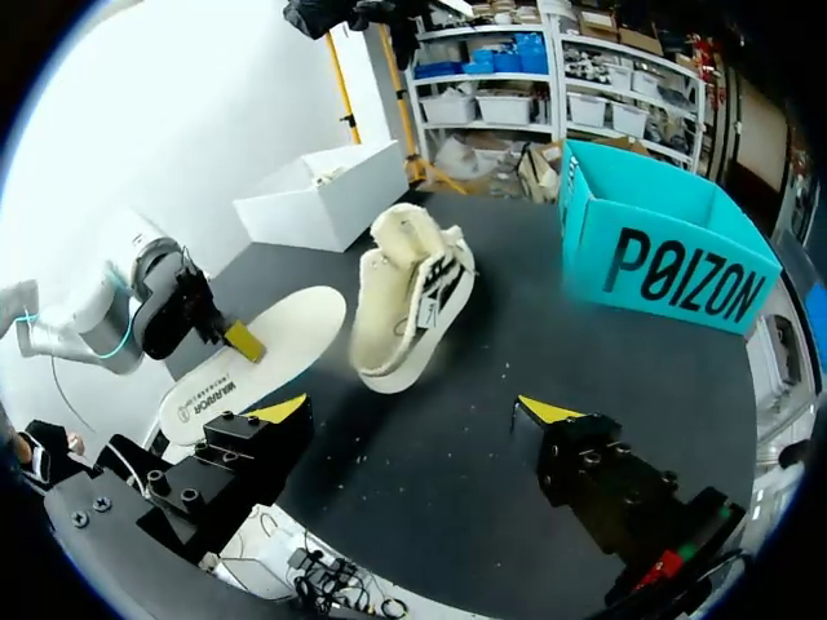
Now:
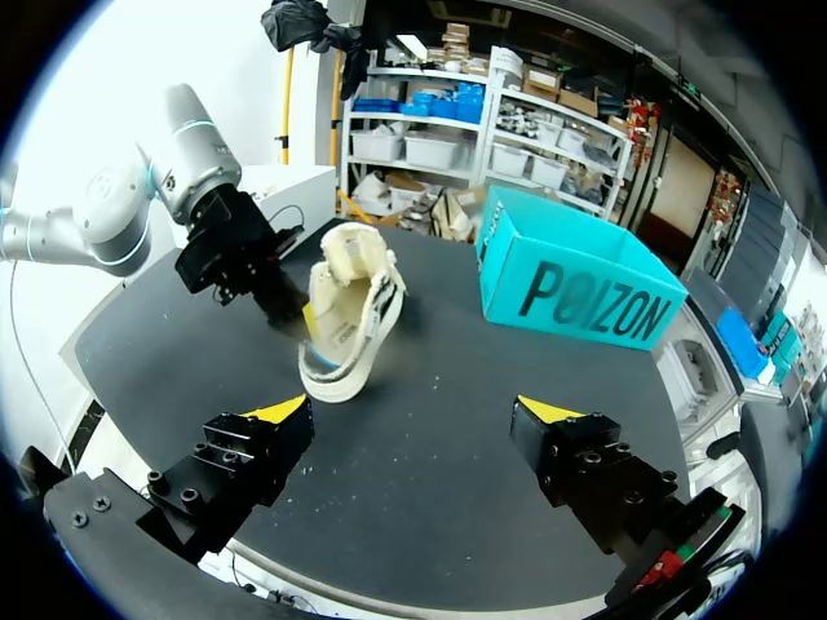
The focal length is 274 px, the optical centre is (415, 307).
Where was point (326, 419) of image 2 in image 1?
[388, 409]
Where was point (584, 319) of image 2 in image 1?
[674, 296]
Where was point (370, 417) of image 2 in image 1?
[430, 409]
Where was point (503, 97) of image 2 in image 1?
[564, 43]
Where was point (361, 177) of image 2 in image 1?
[441, 142]
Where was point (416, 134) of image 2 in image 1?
[487, 93]
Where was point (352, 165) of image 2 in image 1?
[429, 132]
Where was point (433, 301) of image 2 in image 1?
[510, 279]
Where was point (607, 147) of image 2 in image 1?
[682, 89]
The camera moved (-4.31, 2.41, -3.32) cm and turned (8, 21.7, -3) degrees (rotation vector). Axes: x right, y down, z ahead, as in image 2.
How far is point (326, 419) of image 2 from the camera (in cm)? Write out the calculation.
Match in image 1: (388, 409)
Lens distortion: too large to triangulate
Depth by eye ~ 27.4 cm
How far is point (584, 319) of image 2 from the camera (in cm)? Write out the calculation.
Match in image 1: (674, 296)
Lens distortion: too large to triangulate
Depth by eye ~ 39.6 cm
